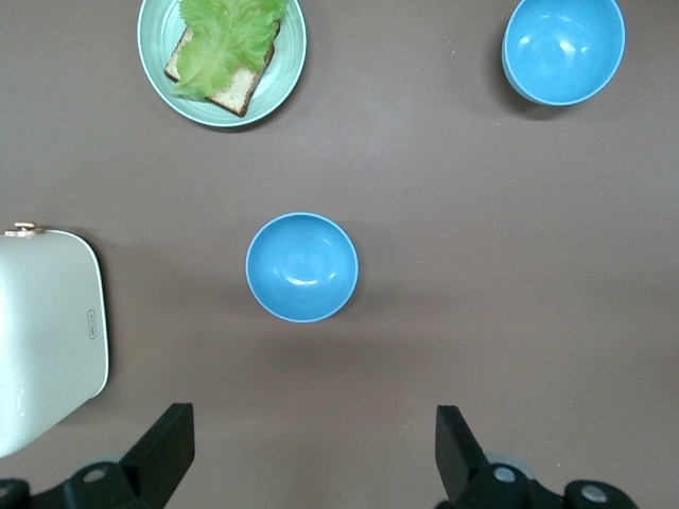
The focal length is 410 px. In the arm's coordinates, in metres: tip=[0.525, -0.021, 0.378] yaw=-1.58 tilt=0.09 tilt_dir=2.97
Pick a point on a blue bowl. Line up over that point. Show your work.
Blue bowl: pixel (300, 260)
Where the gripper would land: (338, 257)
Offset right in the picture ≈ -0.050 m
Offset up in the picture ≈ -0.004 m
Picture right, in the arm's axes = (cos(yaw), sin(yaw)) = (cos(-1.58), sin(-1.58)) = (-0.009, -1.000)
Picture up, in the arm's axes = (-sin(yaw), cos(yaw)) = (1.000, -0.009)
Move = offset right × picture right + offset up × picture up = -0.050 × (-0.009, -1.000) + (-0.004) × (1.000, -0.009) = (-0.004, 0.050) m
Target = tip + move = (0.525, -0.021) + (-0.004, 0.050) = (0.521, 0.029) m
Distance to move = √((-0.004)² + 0.050²) = 0.050 m
Already lined up (within 0.02 m)? 0.050 ≥ 0.02, so no
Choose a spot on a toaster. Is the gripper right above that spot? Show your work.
Toaster: pixel (53, 317)
Where the gripper would land: (338, 257)
Offset right in the picture ≈ -0.313 m
Offset up in the picture ≈ -0.044 m
Picture right, in the arm's axes = (cos(yaw), sin(yaw)) = (cos(-1.58), sin(-1.58)) = (-0.009, -1.000)
Picture up, in the arm's axes = (-sin(yaw), cos(yaw)) = (1.000, -0.009)
Move = offset right × picture right + offset up × picture up = -0.313 × (-0.009, -1.000) + (-0.044) × (1.000, -0.009) = (-0.041, 0.313) m
Target = tip + move = (0.525, -0.021) + (-0.041, 0.313) = (0.484, 0.292) m
Distance to move = √((-0.041)² + 0.313²) = 0.316 m
Lined up (within 0.02 m)? 0.316 ≥ 0.02, so no
